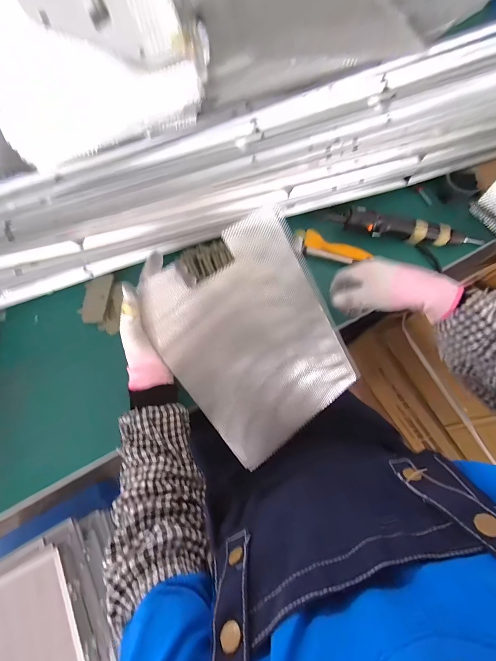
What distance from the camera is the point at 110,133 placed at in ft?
1.428

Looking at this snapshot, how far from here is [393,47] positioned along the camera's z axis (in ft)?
1.755

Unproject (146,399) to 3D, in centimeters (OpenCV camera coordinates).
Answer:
(-14.3, 9.7, 42.8)

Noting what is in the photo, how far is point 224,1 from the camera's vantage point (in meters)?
0.511

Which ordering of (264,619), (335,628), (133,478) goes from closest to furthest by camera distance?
(335,628) → (264,619) → (133,478)

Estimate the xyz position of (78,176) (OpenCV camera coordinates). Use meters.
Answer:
(-0.269, -0.245, 0.481)

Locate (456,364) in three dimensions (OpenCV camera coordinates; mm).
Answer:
(264, 43, 383)

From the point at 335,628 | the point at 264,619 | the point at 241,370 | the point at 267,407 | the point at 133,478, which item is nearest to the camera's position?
the point at 335,628

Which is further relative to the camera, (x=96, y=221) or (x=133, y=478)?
(x=96, y=221)

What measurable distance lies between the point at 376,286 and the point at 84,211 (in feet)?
1.493

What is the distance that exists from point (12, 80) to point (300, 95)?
428 millimetres

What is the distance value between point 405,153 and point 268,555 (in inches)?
25.01

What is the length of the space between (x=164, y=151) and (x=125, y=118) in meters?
0.068

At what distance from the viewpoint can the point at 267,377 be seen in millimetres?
498

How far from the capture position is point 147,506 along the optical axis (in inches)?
13.36

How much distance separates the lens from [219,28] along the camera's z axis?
1.745 feet

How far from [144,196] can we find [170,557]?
478mm

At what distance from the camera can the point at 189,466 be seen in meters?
0.396

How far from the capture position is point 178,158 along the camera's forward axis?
48.1 cm

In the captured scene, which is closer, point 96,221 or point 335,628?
point 335,628

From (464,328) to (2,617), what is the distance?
927 mm

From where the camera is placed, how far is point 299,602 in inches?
8.13

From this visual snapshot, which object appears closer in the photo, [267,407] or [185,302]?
[185,302]
